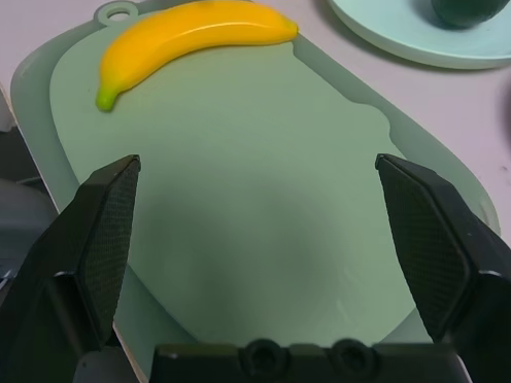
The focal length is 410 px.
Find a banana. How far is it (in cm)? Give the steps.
Pixel: (188, 27)
Edge pixels: (99, 74), (271, 8)
Size in pixels = √((271 - 99)² + (74 - 8)²) = 184 px
Physical size ≈ 14.3 cm
Distance from the camera = focal length · physical size / size in pixels = 410 · 14.3 / 184 = 31.9 cm
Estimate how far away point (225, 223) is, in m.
0.231
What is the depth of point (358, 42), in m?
0.327
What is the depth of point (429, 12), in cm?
34.2
